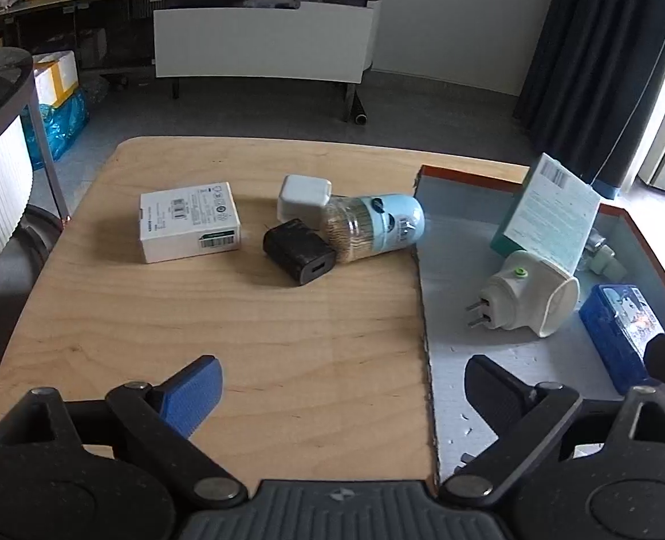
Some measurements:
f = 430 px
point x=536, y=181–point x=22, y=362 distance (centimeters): 39.5
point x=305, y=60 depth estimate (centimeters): 103.3
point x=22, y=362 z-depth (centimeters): 21.7
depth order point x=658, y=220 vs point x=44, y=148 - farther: point x=658, y=220
